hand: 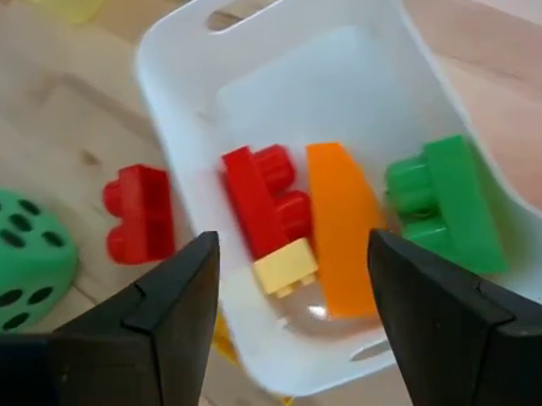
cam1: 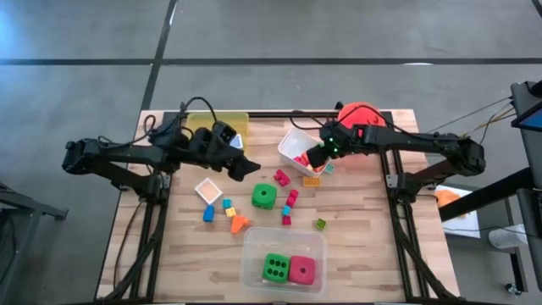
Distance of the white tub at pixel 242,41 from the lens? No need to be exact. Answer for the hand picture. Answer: 25 centimetres.
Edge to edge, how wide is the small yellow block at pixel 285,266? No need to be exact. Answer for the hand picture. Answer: 2 centimetres.
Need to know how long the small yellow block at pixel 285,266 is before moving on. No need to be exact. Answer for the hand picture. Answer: 3 centimetres.
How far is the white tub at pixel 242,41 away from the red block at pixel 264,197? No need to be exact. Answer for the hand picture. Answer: 10 centimetres.
